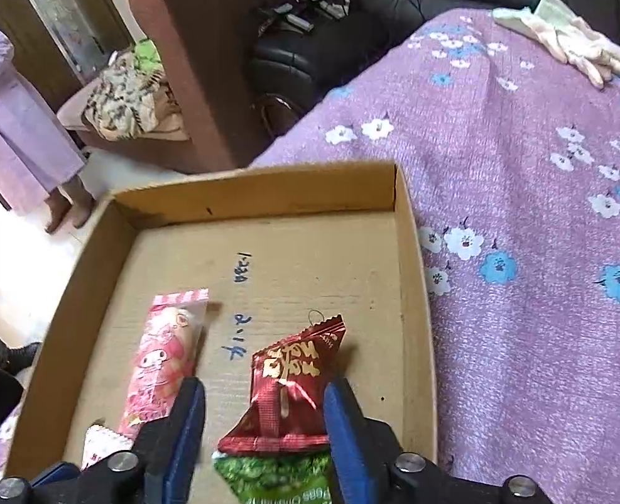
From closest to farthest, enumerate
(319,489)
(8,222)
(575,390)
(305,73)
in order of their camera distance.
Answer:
(319,489) → (575,390) → (305,73) → (8,222)

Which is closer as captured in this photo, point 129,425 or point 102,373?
point 129,425

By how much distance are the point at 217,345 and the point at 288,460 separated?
0.286 ft

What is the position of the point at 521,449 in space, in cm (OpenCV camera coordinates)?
(10.3, 8.8, 14.4)

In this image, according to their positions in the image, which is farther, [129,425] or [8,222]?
[8,222]

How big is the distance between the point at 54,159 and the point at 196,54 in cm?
97.9

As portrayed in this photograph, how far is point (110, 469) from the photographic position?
65mm

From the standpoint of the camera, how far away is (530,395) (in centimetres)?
15.9

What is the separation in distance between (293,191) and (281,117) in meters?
1.157

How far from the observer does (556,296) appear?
186 millimetres

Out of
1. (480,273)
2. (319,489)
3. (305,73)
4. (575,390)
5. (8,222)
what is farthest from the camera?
(8,222)

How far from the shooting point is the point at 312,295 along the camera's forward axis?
21.6cm

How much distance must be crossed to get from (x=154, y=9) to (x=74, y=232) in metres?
1.292

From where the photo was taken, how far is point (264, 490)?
12.9 cm

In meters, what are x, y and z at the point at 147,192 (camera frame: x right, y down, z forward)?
(-0.113, -0.044, 0.254)

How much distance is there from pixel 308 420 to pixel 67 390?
0.522ft

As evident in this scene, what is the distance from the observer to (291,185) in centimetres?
24.1

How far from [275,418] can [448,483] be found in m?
0.087

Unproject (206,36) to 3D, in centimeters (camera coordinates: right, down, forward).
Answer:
(-30.3, -69.1, 105.3)

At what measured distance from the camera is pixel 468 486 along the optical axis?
71mm

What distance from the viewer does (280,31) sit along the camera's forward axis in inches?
45.13

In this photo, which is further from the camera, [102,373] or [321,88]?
[321,88]

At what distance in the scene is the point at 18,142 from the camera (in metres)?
1.331
